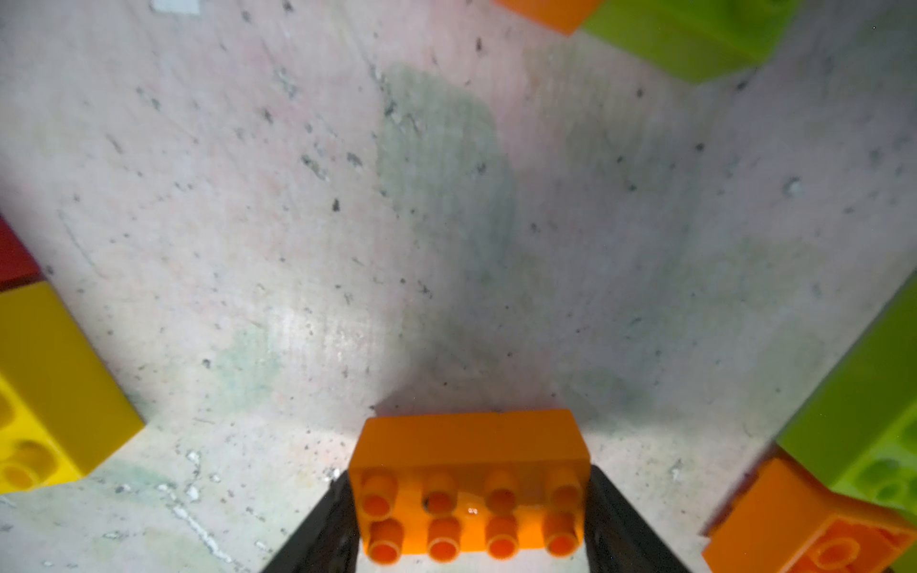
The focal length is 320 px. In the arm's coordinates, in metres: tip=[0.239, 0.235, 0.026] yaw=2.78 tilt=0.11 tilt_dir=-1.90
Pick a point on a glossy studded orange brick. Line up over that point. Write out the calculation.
Glossy studded orange brick: pixel (463, 482)
Going straight down, the gripper lands at: (464, 478)
Error right in the image ≈ 0.000 m
Error up in the image ≈ 0.009 m
Image right, in the arm's axes = (cos(yaw), sin(yaw)) = (cos(2.78), sin(2.78)) = (-0.935, 0.354)
Image up, in the arm's axes = (-sin(yaw), cos(yaw)) = (-0.354, -0.935)
Move = error right × image right + error up × image up = 0.000 × (-0.935, 0.354) + 0.009 × (-0.354, -0.935) = (-0.003, -0.008) m
New position = tip + move = (0.239, 0.235) + (-0.003, -0.008) = (0.236, 0.227) m
Length of the move = √((-0.003)² + (-0.008)²) = 0.009 m
Lined up before the move (within 0.02 m)? 0.009 < 0.02, so yes
